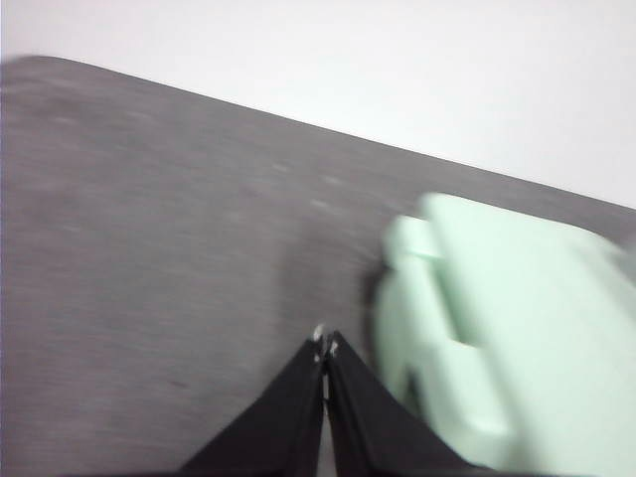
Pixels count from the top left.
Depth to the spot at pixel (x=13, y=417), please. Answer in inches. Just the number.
8.2
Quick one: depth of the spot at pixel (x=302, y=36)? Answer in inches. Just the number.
25.2
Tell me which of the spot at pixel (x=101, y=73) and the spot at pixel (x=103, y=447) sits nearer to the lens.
spot at pixel (x=103, y=447)
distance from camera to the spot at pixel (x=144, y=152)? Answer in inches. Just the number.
18.4
